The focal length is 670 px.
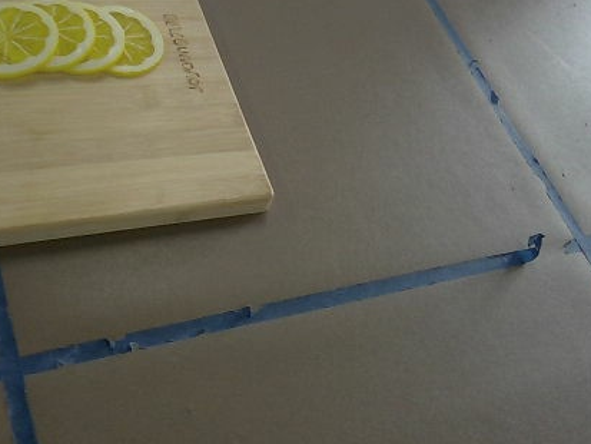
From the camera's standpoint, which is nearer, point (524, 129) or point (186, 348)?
point (186, 348)

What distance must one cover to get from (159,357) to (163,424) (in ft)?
0.115

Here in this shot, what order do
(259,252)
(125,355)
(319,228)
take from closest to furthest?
1. (125,355)
2. (259,252)
3. (319,228)

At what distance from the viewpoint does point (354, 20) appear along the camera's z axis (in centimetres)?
55.1

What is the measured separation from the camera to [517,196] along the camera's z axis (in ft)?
1.657

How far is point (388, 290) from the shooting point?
0.418 meters

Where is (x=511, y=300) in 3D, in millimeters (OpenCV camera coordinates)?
(141, 51, 449)

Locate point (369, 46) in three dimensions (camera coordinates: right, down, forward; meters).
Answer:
(0.059, -0.140, 0.540)

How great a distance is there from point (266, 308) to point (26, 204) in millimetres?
144

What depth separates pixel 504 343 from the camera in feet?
1.404

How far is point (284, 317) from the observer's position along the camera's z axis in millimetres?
381

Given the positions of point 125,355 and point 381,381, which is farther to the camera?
point 381,381

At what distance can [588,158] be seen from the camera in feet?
1.833

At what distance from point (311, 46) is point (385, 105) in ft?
0.239

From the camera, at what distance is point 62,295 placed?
0.341m

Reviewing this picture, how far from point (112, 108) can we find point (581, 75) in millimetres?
434

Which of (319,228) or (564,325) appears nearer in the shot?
(319,228)

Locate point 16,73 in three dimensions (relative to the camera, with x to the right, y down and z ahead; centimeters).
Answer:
(-16.3, -8.7, 37.9)

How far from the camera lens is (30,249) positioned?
34.8cm

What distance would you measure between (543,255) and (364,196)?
13.6 centimetres

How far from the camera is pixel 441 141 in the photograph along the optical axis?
0.509 metres

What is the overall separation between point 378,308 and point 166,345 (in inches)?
5.25

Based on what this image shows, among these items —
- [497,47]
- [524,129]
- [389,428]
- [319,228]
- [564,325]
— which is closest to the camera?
[389,428]
